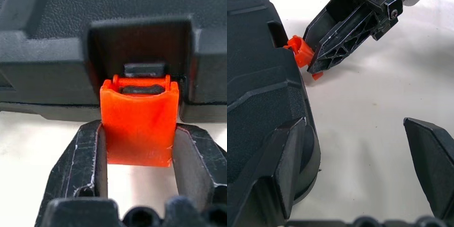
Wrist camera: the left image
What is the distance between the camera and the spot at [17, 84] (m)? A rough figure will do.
0.11m
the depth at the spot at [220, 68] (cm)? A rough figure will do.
8cm
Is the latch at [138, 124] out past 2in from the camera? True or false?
True
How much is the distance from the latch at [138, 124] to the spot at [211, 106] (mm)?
31mm
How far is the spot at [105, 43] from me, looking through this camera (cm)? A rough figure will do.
9cm
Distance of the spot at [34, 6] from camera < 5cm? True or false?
False
